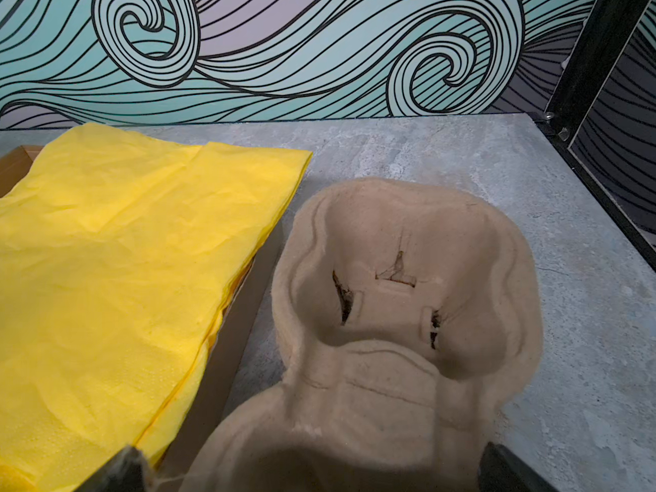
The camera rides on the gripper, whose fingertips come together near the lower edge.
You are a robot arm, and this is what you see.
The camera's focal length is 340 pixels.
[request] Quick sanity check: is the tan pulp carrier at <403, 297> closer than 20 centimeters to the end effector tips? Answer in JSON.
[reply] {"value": true}
